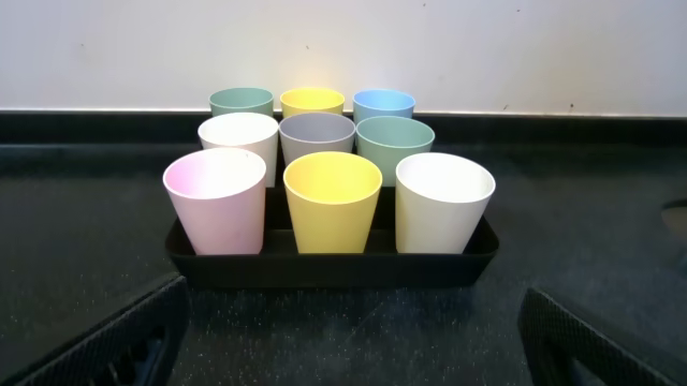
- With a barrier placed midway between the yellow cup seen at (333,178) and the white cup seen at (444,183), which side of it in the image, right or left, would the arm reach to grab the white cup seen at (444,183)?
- Right.
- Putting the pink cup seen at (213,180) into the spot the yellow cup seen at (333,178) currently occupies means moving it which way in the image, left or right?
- Right.
